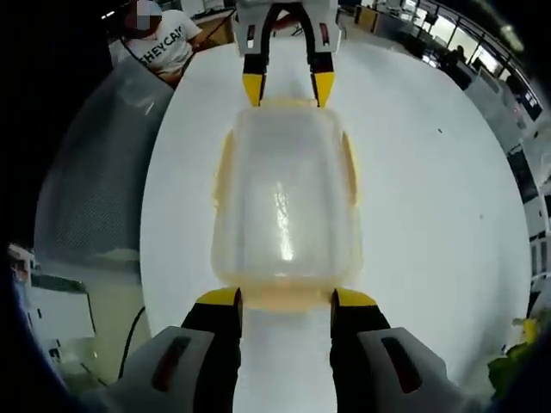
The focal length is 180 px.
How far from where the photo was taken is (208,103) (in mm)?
288

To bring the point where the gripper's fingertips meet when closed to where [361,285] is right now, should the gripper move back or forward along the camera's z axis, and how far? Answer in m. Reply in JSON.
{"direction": "forward", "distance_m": 0.056}

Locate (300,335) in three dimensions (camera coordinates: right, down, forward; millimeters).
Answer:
(20, 140, 168)

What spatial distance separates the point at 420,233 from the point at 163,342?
28.6cm

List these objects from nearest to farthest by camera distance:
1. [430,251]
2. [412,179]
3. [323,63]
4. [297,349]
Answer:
[323,63]
[297,349]
[430,251]
[412,179]

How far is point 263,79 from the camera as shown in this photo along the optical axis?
0.146 m

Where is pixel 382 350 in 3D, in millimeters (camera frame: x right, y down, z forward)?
(37, 51, 43)

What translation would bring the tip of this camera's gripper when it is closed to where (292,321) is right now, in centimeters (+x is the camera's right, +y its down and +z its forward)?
(0.0, 6.8, 4.6)

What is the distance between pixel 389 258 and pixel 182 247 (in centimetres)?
26.0

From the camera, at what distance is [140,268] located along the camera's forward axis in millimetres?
194

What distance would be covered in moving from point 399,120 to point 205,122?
1.185ft

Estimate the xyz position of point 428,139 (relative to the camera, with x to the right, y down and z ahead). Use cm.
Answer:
(29.2, -14.0, 25.6)

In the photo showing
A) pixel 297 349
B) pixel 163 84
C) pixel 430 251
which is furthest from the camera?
pixel 163 84

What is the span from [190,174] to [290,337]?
250 millimetres

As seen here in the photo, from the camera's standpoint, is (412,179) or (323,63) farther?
(412,179)

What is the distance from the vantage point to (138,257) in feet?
0.688

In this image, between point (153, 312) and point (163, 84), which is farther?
point (163, 84)

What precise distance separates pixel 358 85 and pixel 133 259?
533 mm

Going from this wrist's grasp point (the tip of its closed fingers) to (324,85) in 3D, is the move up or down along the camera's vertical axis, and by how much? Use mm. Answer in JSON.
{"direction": "up", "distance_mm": 179}

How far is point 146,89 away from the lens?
0.802 ft

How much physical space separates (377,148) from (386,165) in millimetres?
32

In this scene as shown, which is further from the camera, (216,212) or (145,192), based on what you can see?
(145,192)

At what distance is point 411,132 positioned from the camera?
0.259 metres

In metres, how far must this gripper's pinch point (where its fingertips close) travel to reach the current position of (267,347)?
0.111

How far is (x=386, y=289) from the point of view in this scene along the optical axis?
180 millimetres

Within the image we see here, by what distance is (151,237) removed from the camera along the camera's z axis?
8.19 inches

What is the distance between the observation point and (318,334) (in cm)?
16.7
